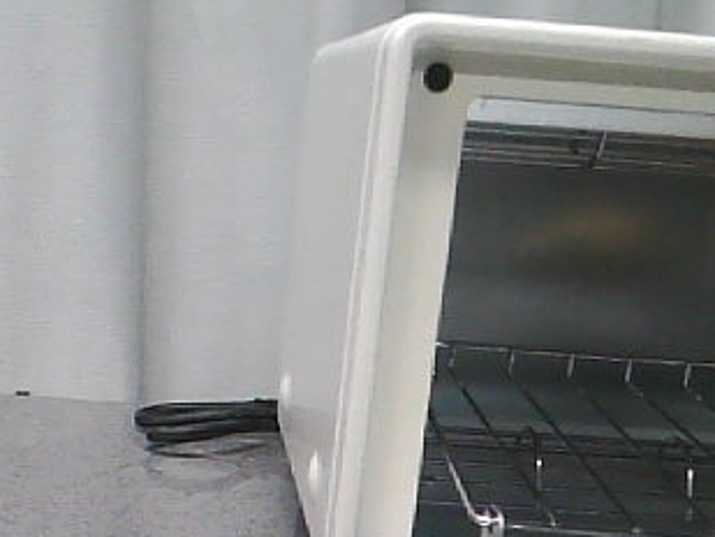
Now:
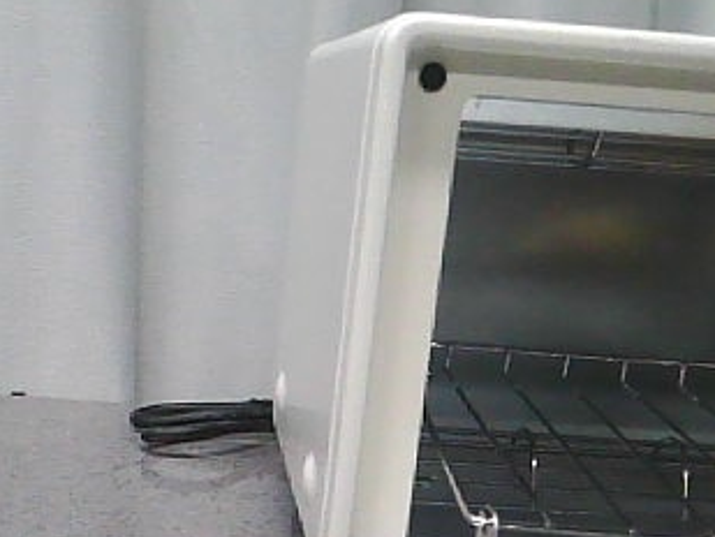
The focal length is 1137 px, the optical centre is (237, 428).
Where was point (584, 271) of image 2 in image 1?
[588, 271]
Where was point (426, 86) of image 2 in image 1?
[432, 87]
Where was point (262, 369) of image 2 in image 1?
[266, 368]
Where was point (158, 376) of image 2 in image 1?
[162, 375]
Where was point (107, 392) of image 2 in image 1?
[111, 391]
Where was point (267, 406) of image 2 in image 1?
[271, 405]
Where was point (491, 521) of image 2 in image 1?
[497, 521]
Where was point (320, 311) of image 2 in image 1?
[325, 311]
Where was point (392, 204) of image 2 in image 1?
[397, 205]
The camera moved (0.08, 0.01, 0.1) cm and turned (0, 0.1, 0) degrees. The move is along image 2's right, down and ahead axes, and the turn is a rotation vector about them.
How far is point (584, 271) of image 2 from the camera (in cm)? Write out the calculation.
Same point in image 1: (588, 271)
Lens distortion: small
Without the rotation = (588, 271) rotated by (0, -0.1, 0) degrees = (586, 271)
Disparity in x = 586 - 584 = 2 px, too small to triangulate
Estimated depth ≈ 53.8 cm
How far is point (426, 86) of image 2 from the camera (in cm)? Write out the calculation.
Same point in image 1: (432, 87)
Lens distortion: small
Without the rotation = (432, 87) rotated by (0, -0.1, 0) degrees = (430, 87)
Disparity in x = 430 - 426 = 4 px, too small to triangulate
Estimated depth ≈ 31.9 cm
